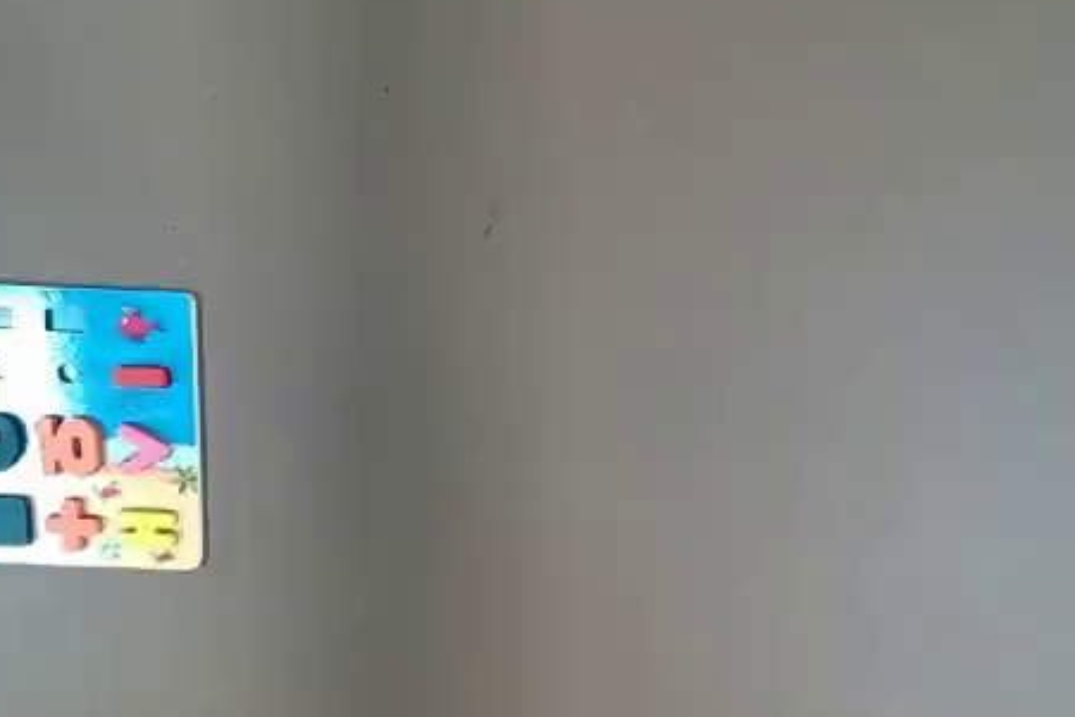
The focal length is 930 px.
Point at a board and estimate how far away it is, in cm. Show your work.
Pixel: (3, 422)
Opposite edges: (5, 561), (15, 285)
Span in the image = √((15 - 5)² + (561 - 285)²) = 276 px
Real span ≈ 17.8 cm
Distance from the camera = focal length · real span / span in the image = 930 · 17.8 / 276 = 60.0 cm
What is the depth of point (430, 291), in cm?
56.6
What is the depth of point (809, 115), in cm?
54.4
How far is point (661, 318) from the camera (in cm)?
56.7
